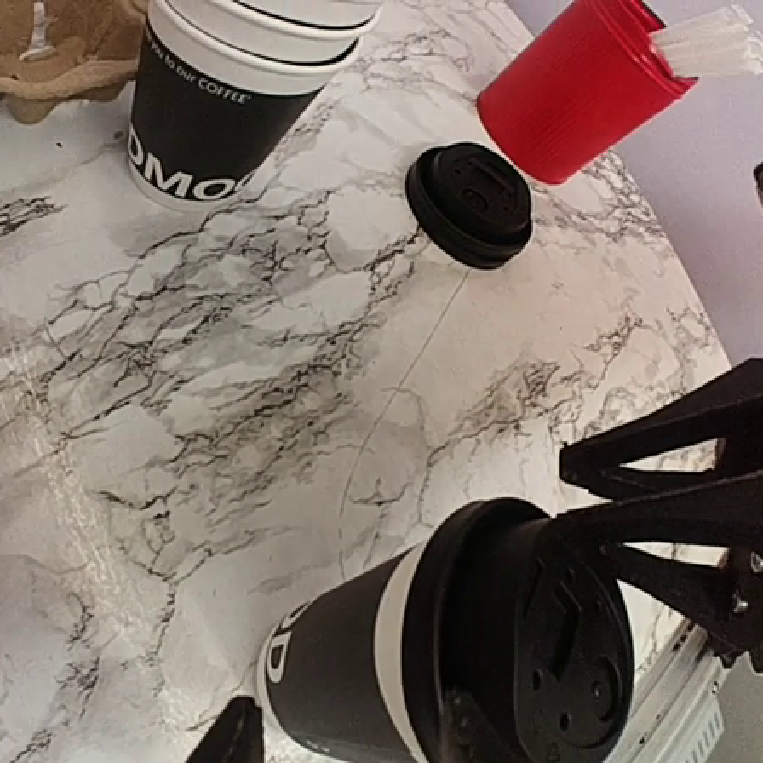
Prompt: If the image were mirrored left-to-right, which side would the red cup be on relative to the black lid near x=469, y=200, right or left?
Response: Left

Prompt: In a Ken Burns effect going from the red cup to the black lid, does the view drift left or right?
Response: Left

